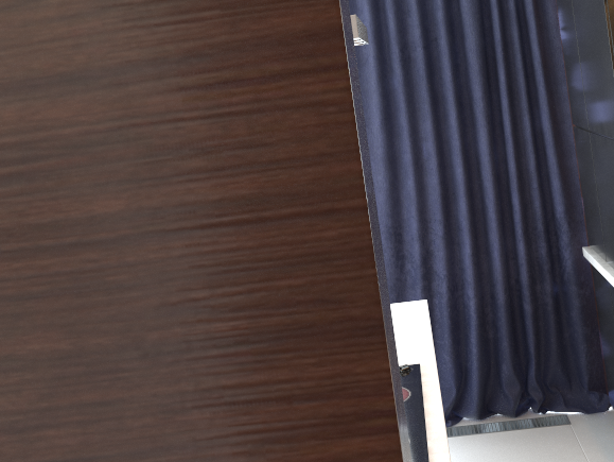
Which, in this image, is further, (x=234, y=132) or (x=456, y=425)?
(x=456, y=425)

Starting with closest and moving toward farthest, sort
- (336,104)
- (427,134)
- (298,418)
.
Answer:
1. (336,104)
2. (298,418)
3. (427,134)

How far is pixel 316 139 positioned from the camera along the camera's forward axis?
444mm

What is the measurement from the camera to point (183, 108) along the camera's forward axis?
17.6 inches

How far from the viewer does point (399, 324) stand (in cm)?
355

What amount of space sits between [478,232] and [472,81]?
28.3 inches

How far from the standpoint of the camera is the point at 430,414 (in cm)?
266

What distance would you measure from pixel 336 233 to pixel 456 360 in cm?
419

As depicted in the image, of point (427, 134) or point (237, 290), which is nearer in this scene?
point (237, 290)

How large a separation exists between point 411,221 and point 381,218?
145 mm

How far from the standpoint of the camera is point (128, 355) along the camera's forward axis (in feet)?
1.55

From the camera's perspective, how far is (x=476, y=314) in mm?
4441

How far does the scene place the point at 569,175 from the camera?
14.3ft

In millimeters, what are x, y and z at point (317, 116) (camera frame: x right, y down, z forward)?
(5, -54, 442)

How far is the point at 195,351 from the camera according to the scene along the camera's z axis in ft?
1.53

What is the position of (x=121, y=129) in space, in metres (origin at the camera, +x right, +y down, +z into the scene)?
(-0.09, -0.05, 0.45)

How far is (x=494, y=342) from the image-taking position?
455 cm

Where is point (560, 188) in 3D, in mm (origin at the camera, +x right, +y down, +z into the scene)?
(1170, -195, 4324)

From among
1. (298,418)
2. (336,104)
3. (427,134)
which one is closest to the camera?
(336,104)

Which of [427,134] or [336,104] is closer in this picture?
[336,104]

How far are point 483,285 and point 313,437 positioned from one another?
4128 mm

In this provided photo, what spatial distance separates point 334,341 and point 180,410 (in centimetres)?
8

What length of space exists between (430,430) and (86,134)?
2.21 m
